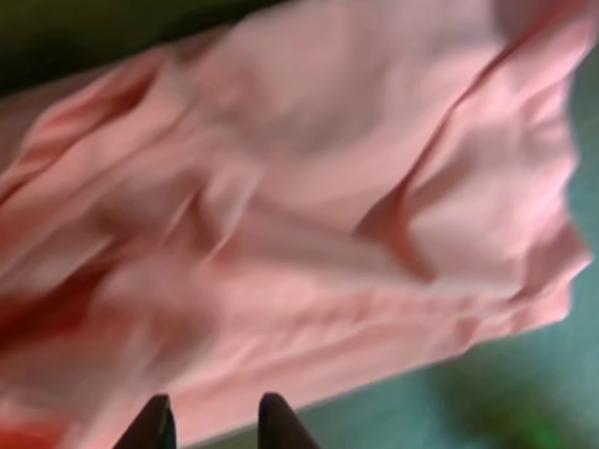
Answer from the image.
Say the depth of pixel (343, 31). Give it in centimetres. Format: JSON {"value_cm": 20.7}
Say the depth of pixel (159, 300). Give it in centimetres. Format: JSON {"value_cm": 18.7}
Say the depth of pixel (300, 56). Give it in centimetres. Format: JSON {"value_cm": 20.4}
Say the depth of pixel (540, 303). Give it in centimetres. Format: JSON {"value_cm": 28.9}
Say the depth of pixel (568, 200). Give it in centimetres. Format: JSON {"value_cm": 29.4}
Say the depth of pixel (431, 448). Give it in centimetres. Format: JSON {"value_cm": 31.3}
